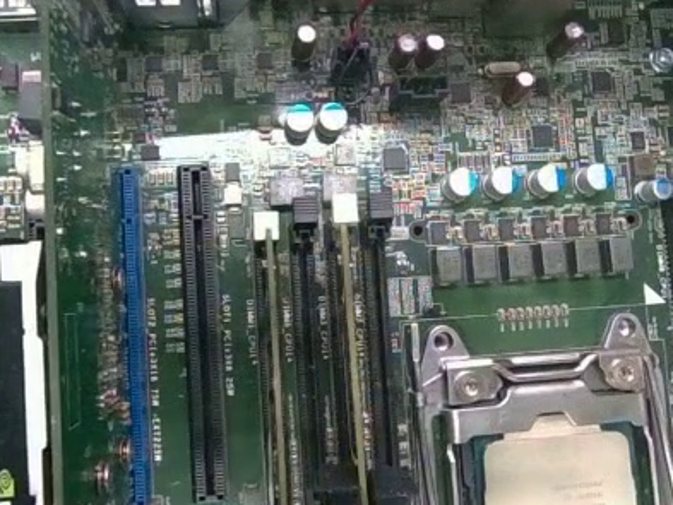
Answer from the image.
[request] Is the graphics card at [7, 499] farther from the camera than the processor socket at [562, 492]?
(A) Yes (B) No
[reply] (B)
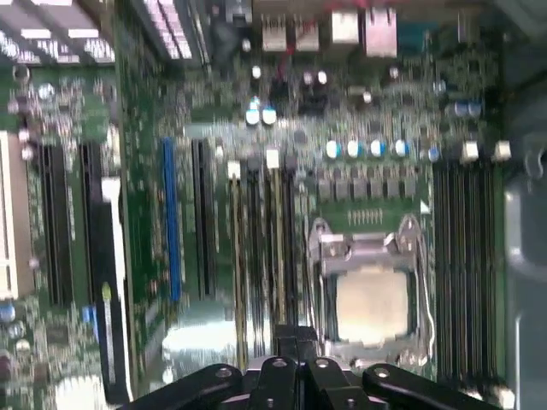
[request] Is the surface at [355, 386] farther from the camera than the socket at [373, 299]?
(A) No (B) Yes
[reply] (A)
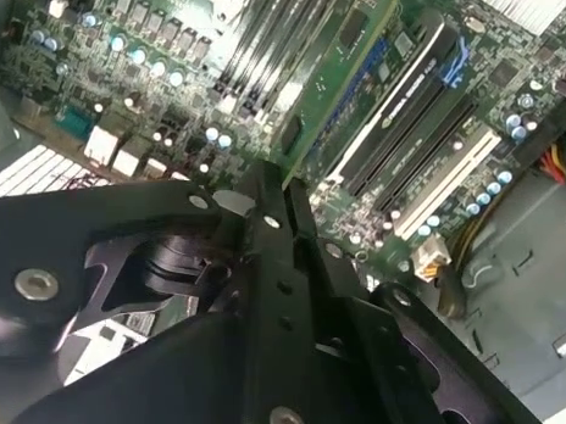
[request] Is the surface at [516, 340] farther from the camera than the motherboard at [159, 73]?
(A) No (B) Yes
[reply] (A)
